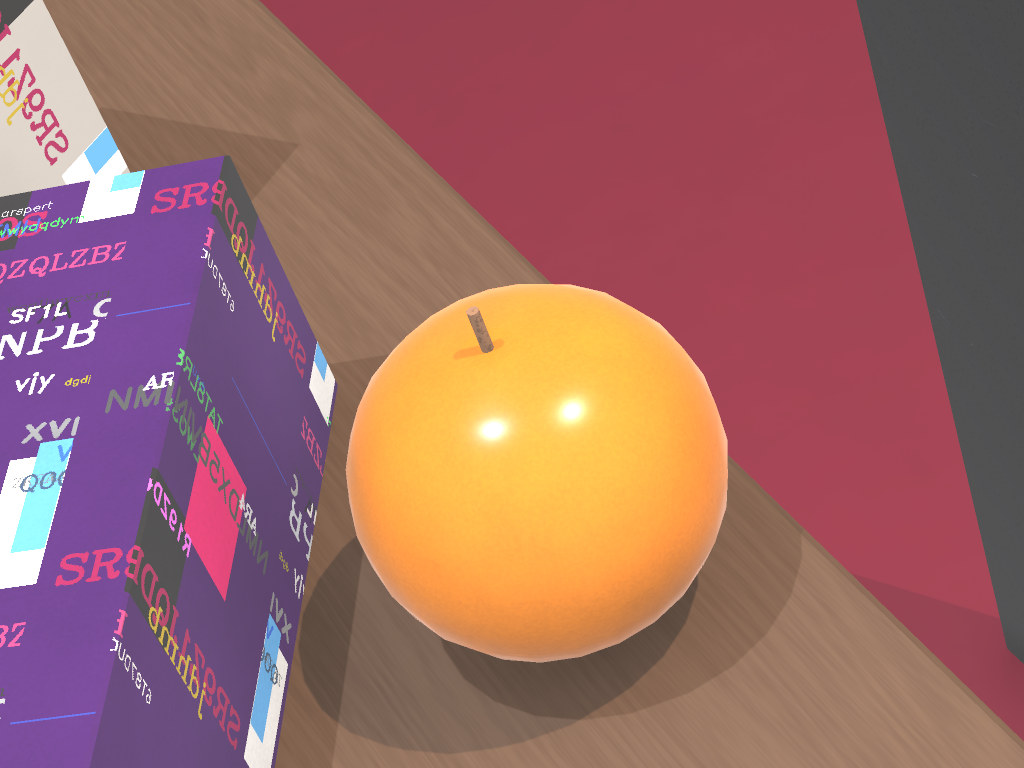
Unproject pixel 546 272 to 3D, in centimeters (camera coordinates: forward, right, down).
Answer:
(172.8, 2.4, -7.7)

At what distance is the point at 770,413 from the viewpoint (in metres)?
1.57

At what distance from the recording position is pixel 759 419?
157.1 centimetres

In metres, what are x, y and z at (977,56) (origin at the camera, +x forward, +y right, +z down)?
(1.010, 0.189, -0.133)

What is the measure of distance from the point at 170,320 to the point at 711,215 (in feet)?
4.06

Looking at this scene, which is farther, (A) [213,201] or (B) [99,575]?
(A) [213,201]

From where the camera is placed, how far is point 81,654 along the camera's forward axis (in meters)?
0.45

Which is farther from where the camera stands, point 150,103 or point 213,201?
point 150,103

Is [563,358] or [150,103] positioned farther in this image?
[150,103]

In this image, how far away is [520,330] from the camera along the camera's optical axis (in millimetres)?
479

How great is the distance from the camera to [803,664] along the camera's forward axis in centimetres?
49.3

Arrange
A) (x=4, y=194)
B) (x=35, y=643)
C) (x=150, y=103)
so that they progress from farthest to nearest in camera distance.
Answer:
(x=150, y=103) > (x=4, y=194) > (x=35, y=643)

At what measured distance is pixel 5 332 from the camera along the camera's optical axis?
0.52 meters

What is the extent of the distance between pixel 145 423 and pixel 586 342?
8.8 cm

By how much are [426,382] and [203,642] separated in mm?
67

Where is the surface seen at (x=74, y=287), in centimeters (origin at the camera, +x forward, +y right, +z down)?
(52.2, -9.2, -2.0)

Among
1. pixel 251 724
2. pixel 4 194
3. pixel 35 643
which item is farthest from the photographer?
pixel 4 194

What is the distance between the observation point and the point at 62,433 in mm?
490

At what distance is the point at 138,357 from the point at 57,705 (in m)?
0.09

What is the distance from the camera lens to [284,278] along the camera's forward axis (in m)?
0.56

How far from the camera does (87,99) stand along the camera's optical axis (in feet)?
2.01

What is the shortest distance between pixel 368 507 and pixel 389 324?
12.4cm

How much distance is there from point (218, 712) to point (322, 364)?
117mm
